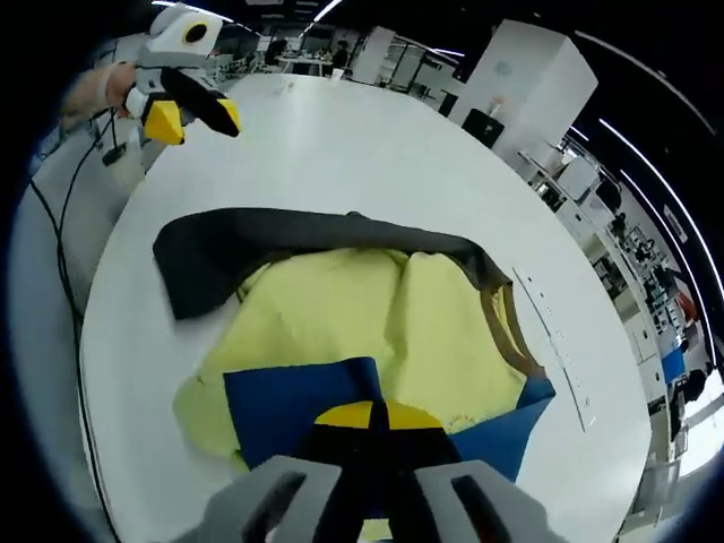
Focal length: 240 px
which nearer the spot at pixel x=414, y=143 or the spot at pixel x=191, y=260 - the spot at pixel x=191, y=260
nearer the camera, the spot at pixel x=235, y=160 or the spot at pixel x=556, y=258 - the spot at pixel x=235, y=160
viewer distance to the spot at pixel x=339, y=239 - 8.0 in
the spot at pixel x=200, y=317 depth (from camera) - 6.0 in
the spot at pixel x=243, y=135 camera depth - 12.8 in
